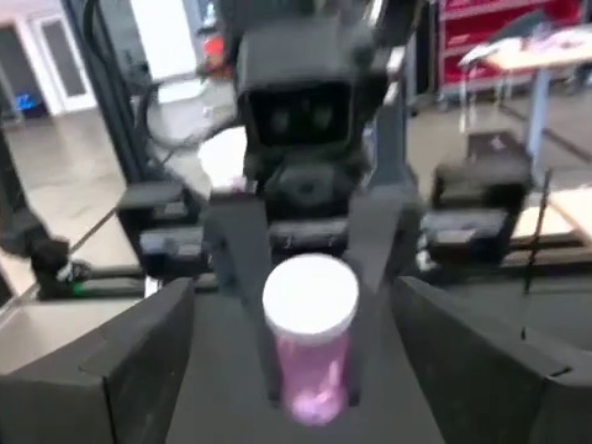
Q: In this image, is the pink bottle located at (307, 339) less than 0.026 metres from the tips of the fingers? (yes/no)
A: yes
